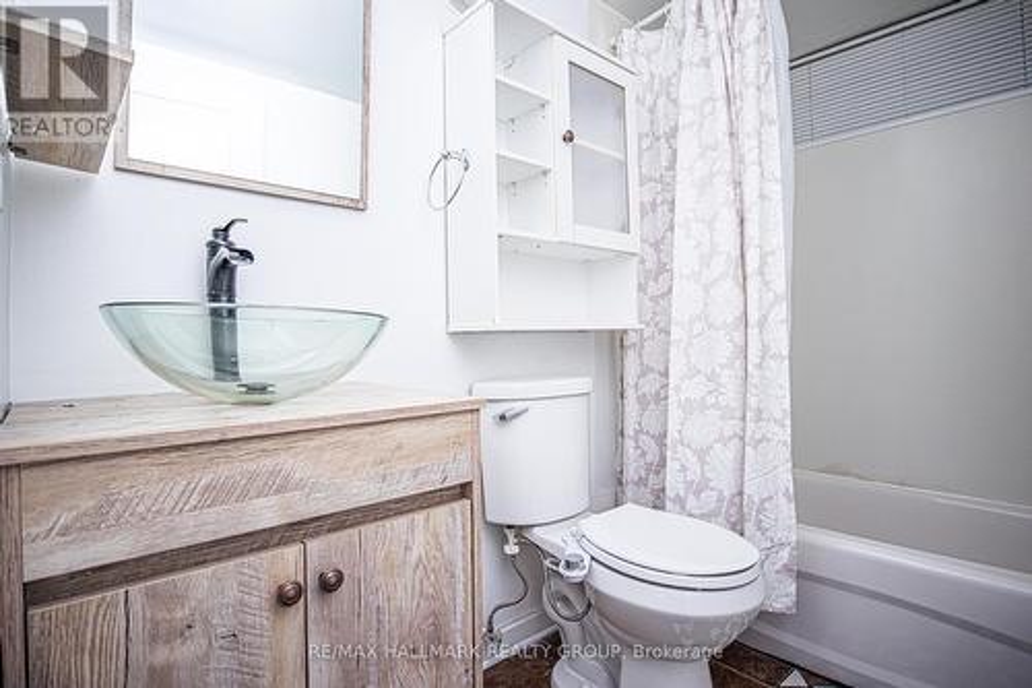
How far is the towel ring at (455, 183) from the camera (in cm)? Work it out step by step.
Edges: (461, 149), (433, 210)
Physical size ≈ 18.3 cm
Size in pixels = √((461 − 433)² + (210 − 149)²) = 67 px
Focal length ≈ 480 px
Depth = focal length × physical size / size in pixels = 480 × 18.3 / 67 = 131.1 cm
